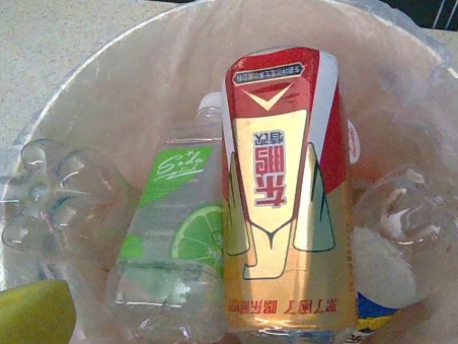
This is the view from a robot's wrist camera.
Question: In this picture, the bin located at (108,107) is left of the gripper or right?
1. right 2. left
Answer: 2. left

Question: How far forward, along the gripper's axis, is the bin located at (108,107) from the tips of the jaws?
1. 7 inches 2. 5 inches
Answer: 1. 7 inches

